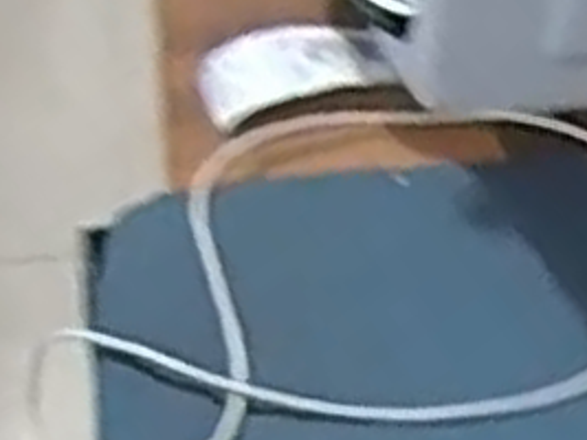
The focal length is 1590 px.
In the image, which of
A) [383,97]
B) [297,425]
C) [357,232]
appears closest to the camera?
[297,425]

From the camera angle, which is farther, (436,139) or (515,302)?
(436,139)

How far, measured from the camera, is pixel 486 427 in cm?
82.5

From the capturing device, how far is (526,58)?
0.975 meters

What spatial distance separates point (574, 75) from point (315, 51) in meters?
0.167

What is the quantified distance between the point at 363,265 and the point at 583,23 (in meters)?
0.205

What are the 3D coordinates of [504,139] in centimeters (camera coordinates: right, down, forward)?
(13.3, -5.0, 99.4)

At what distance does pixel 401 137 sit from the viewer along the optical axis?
0.995 meters

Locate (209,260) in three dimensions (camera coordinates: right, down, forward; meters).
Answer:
(-0.048, 0.023, 0.926)

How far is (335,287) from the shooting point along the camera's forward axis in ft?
2.968

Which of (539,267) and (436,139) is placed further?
(436,139)

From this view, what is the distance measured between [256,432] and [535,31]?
1.026 feet

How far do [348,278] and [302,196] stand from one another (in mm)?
61

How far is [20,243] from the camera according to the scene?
1.976 m

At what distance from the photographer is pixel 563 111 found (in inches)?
39.40

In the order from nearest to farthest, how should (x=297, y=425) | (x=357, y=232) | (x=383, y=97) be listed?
(x=297, y=425), (x=357, y=232), (x=383, y=97)

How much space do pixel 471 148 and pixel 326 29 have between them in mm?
131

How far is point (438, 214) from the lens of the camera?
907 mm

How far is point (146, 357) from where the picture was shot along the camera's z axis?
865mm

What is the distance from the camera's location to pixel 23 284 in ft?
5.935

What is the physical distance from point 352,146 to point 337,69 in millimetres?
59

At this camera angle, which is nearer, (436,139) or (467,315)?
(467,315)

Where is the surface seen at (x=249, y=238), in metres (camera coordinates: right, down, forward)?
(-0.025, 0.011, 0.925)
